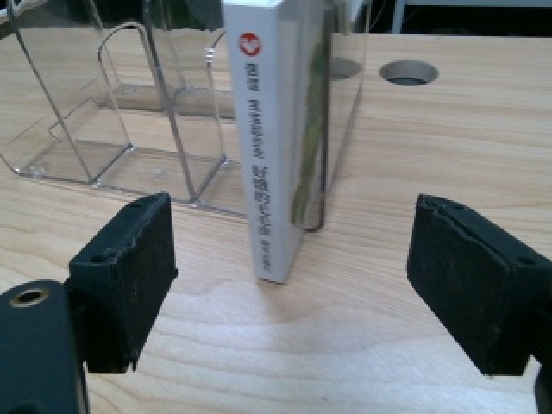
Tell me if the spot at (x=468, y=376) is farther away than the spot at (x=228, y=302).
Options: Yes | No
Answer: No
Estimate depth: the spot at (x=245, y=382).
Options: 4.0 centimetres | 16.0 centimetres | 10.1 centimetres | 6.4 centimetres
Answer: 16.0 centimetres
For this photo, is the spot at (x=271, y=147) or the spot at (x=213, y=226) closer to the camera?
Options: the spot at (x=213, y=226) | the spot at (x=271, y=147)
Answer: the spot at (x=271, y=147)
